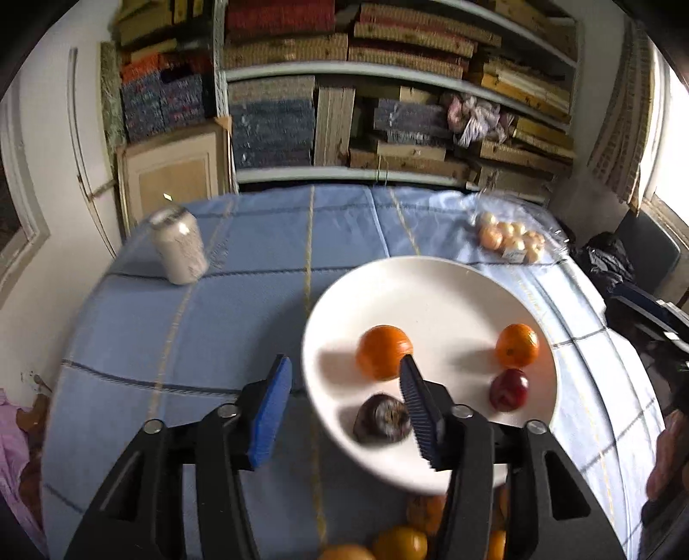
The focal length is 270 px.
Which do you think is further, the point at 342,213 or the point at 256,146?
the point at 256,146

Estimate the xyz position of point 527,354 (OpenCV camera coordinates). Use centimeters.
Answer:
(17.8, 6.0, 21.1)

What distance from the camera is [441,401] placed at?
0.272 ft

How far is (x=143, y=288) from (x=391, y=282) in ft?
1.09

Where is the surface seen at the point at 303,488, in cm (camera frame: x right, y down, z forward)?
(-3.3, 15.1, 16.2)

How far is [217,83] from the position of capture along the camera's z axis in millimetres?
788

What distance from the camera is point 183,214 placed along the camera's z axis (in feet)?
0.88

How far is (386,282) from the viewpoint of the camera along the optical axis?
0.970ft

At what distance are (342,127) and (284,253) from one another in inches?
39.48

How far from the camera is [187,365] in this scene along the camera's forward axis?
227 millimetres

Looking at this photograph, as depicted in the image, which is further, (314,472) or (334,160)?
(334,160)

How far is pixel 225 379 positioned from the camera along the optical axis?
222 mm

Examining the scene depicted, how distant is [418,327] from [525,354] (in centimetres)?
11.9

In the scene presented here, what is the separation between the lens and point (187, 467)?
0.16 metres

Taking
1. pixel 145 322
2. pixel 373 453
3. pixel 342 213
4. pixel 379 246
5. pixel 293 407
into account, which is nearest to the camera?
pixel 373 453

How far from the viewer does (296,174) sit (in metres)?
1.17

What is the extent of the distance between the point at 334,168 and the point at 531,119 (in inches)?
45.01
